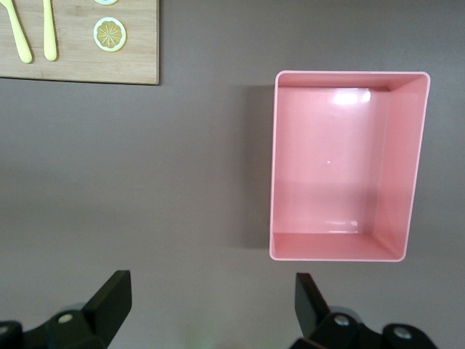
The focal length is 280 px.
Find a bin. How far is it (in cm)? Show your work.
Pixel: (398, 167)
Edge pixels: (346, 260), (352, 72)
Size in the image = √((352 - 346)² + (260 - 72)²) = 188 px
Real size ≈ 32.2 cm
Distance from the camera = focal length · real size / size in the image = 280 · 32.2 / 188 = 48.0 cm
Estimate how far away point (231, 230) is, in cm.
59.2
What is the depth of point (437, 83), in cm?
51.9
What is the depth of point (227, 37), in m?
0.513
